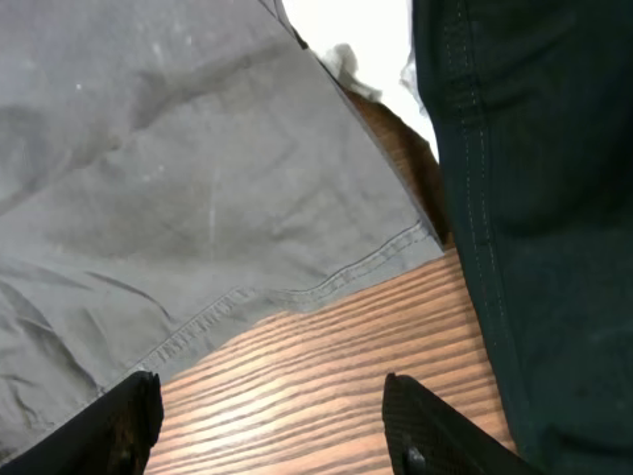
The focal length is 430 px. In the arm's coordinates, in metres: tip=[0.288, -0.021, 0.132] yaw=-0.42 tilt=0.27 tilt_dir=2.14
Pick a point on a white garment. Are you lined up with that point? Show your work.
White garment: at (356, 34)
Spot straight below the gripper: (333, 229)
Error right in the image ≈ 0.008 m
Error up in the image ≈ 0.092 m
Image right, in the arm's axes = (cos(yaw), sin(yaw)) = (cos(-0.42), sin(-0.42)) = (0.913, -0.408)
Image up, in the arm's axes = (-sin(yaw), cos(yaw)) = (0.408, 0.913)
Move = error right × image right + error up × image up = 0.008 × (0.913, -0.408) + 0.092 × (0.408, 0.913) = (0.045, 0.081) m
New position = tip + move = (0.288, -0.021) + (0.045, 0.081) = (0.333, 0.060) m
Length of the move = √(0.045² + 0.081²) = 0.093 m
Lined up (within 0.02 m)? 0.093 ≥ 0.02, so no
